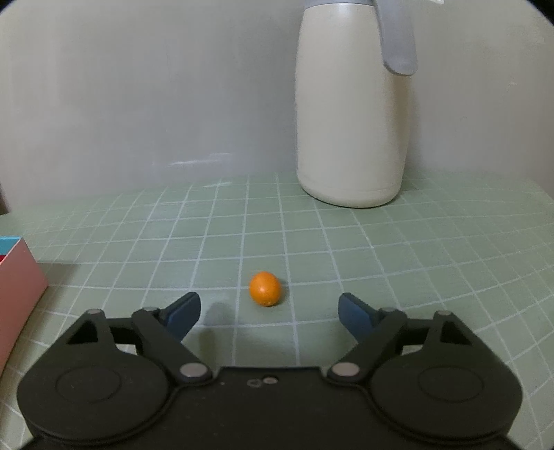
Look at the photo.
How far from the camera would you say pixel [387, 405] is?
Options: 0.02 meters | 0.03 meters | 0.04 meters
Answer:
0.04 meters
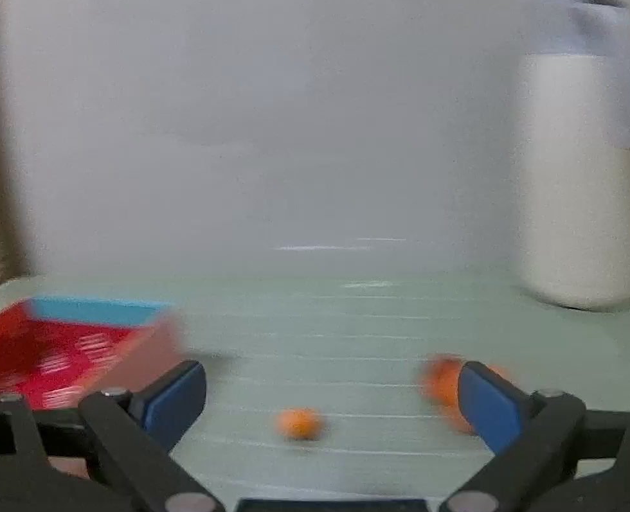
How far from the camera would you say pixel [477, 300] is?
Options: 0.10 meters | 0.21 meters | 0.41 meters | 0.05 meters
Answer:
0.41 meters
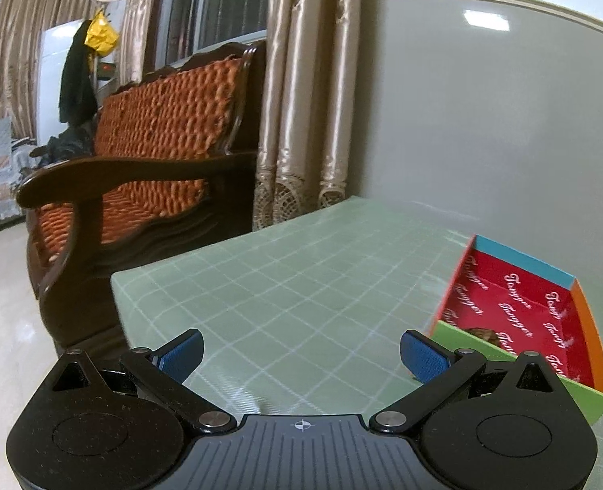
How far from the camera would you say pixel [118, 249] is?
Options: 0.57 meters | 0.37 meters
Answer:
0.57 meters
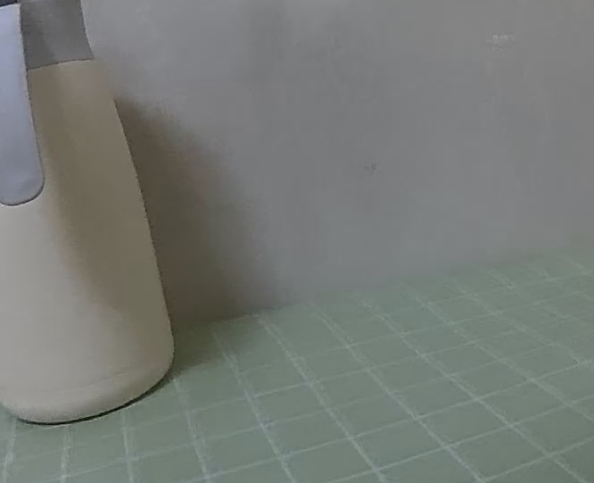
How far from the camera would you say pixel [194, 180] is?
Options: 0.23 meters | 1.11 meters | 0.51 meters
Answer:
0.51 meters
